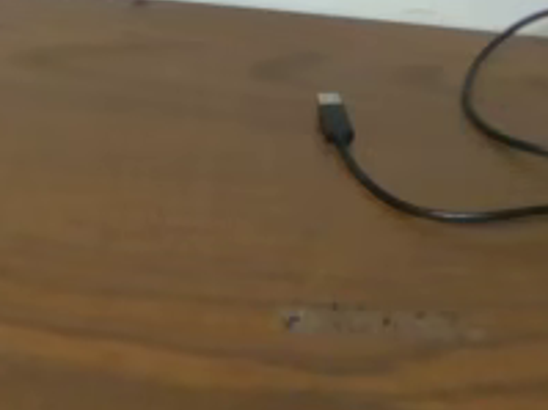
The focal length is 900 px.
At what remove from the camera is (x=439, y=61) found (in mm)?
554

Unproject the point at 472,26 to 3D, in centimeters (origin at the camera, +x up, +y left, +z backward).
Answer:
(12.1, -13.3, -60.5)

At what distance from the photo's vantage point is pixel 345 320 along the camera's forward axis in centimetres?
35.2

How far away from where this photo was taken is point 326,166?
0.444m

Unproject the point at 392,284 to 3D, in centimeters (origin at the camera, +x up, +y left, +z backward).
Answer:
(-3.3, -4.9, -37.4)

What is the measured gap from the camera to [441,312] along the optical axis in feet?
1.190

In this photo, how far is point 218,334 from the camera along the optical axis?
13.35 inches

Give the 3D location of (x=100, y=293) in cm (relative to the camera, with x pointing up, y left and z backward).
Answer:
(-3.5, 6.9, -35.1)

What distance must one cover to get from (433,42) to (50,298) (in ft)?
1.082

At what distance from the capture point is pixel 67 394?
1.009ft

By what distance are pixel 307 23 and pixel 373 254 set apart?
9.44 inches

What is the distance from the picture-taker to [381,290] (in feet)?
1.214

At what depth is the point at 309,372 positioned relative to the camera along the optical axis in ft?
1.075

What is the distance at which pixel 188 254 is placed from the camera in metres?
0.376

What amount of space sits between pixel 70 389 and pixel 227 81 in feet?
0.795
